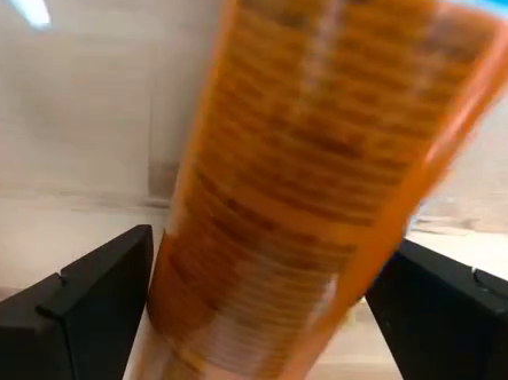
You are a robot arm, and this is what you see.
To center the gripper on the orange-labelled sealant tube at column 369, row 58, go left or right?
right

